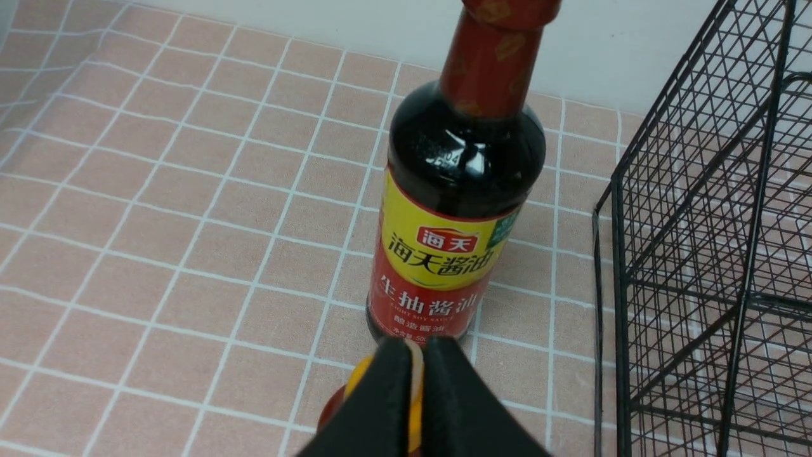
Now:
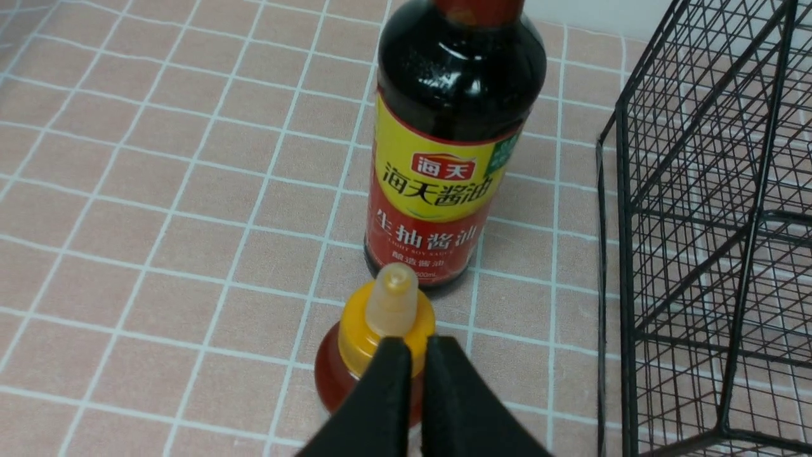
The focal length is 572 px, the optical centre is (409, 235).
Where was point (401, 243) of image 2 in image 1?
[404, 308]
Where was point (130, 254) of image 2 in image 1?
[137, 310]
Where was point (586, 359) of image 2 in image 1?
[583, 428]
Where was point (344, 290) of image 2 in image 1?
[344, 351]
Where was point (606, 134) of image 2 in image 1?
[602, 204]
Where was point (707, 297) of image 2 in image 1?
[700, 371]
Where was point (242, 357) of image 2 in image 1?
[241, 417]
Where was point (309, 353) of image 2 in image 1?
[308, 415]
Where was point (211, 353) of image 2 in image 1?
[211, 412]
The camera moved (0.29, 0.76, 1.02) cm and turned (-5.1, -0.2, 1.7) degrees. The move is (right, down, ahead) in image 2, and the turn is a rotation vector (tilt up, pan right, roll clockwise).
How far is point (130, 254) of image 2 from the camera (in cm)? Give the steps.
Match in image 1: (137, 310)
Lens distortion: small
Without the rotation = (137, 310) rotated by (5.1, 0.2, -1.7) degrees = (143, 267)
Disparity in x = 143 − 130 = 13 px
Pixels from centre = 143 − 409 = -266 px
Depth = (focal length × move right − pixels from centre × move ahead) / disparity = (572 × 0.29 − (-266) × 1.02) / 13 = (165.88 − (-271.32)) / 13 = 437.2 / 13 = 33.6 cm
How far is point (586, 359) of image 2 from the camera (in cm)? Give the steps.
Match in image 1: (583, 428)
Lens distortion: small
Without the rotation = (583, 428) rotated by (5.1, 0.2, -1.7) degrees = (586, 368)
Disparity in y = 368 − 359 = 9 px, too small to triangulate
Estimated depth ≈ 32.9 cm
